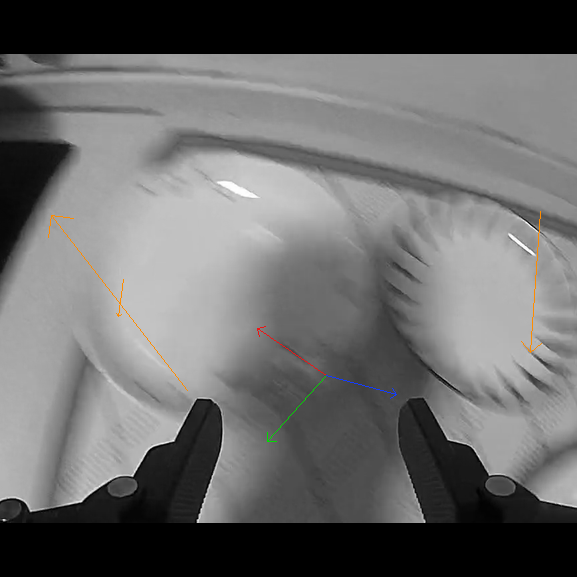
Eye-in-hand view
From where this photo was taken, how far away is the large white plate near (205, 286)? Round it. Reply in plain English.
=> The image puts the large white plate near (205, 286) at a depth of 33 cm.
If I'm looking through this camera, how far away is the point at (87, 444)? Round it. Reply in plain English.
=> The distance between the lens and the point at (87, 444) is 27 cm.
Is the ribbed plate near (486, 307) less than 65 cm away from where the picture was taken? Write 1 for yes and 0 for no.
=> 1
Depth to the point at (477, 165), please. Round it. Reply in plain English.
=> The camera's distance to the point at (477, 165) comes out to 38 cm.
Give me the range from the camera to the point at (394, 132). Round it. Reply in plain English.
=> The point at (394, 132) appears at a camera distance of 37 cm.
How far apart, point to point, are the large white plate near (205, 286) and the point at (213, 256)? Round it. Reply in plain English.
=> The vector from the large white plate near (205, 286) to the point at (213, 256) has a length of 3 cm.
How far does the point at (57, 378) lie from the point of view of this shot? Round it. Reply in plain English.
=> From the lens, the point at (57, 378) is about 29 cm away.
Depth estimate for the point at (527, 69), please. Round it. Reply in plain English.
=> The distance from the camera to the point at (527, 69) is 27 cm.
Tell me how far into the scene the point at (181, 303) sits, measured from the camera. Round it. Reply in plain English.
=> Relative to the camera, the point at (181, 303) sits at a depth of 32 cm.
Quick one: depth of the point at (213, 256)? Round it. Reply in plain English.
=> The point at (213, 256) has a depth from the camera of 34 cm.
